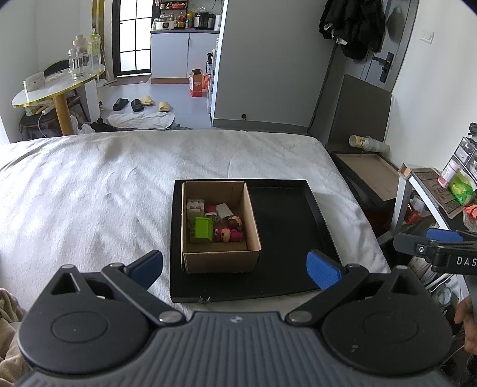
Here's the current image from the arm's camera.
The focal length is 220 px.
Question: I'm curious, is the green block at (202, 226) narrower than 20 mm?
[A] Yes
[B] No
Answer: B

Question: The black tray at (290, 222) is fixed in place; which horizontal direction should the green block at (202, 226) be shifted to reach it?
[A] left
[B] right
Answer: B

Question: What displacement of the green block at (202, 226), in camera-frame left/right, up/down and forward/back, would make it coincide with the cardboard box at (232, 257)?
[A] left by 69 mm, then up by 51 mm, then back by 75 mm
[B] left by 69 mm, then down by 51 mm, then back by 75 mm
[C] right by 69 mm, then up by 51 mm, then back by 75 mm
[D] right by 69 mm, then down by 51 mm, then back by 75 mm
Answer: D

